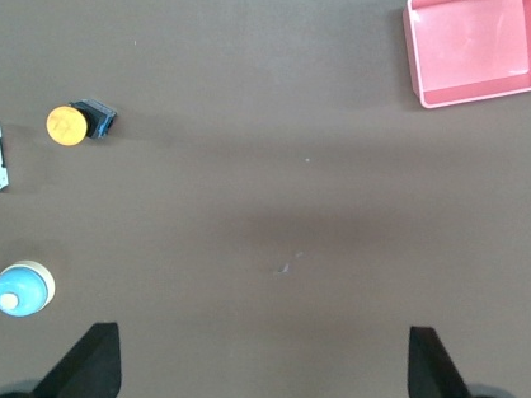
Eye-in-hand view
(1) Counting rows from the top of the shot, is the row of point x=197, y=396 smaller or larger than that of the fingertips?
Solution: larger
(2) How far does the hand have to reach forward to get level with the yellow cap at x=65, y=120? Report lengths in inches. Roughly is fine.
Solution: approx. 13 in
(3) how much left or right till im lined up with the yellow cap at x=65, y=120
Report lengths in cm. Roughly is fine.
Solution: left by 22 cm
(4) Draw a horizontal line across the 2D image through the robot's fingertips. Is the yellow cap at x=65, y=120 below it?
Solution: no
